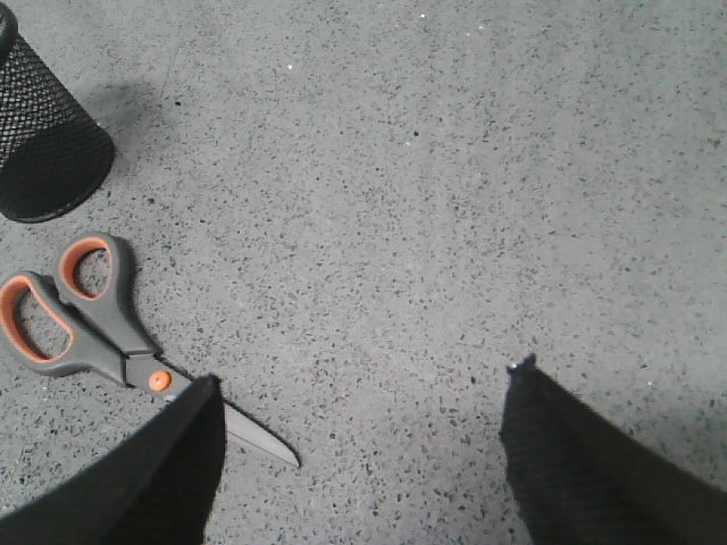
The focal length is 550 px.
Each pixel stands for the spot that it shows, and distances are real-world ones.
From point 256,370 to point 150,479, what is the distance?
0.198 metres

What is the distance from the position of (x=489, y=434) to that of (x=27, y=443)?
0.223 m

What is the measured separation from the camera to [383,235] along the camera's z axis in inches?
11.75

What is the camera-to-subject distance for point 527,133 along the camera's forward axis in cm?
31.5

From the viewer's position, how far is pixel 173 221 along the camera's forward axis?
331 millimetres

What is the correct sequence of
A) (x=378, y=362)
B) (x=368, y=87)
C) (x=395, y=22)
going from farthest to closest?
(x=395, y=22) → (x=368, y=87) → (x=378, y=362)

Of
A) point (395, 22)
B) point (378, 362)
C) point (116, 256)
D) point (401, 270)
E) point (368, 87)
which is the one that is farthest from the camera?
point (395, 22)

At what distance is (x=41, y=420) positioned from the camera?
0.281 metres

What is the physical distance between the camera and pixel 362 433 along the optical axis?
24.7cm

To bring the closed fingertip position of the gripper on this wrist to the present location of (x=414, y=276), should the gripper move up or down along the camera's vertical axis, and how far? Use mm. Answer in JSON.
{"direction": "up", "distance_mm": 24}

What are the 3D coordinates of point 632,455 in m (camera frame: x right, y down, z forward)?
(0.037, 0.028, 0.079)

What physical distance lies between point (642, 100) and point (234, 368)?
0.263m

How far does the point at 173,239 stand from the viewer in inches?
12.76

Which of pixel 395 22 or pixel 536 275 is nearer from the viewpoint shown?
pixel 536 275

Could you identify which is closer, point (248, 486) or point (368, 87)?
point (248, 486)

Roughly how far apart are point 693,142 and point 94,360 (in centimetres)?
32.6

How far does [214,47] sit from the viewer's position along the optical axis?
0.410m

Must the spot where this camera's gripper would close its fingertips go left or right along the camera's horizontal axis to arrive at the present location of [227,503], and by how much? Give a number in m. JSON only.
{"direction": "left", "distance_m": 0.061}

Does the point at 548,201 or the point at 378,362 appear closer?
the point at 378,362

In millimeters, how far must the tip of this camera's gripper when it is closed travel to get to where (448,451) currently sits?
133

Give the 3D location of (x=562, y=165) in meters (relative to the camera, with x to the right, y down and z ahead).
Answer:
(0.105, -0.051, 0.300)

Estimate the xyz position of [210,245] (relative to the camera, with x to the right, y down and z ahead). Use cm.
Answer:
(-8.9, -0.8, 31.6)

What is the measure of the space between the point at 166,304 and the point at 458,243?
160 millimetres

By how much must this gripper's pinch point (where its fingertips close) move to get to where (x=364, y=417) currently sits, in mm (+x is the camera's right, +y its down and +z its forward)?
(-2, 39, 133)

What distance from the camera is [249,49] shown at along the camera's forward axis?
1.316 feet

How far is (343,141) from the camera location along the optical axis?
0.339 m

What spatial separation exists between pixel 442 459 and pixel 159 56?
35.0cm
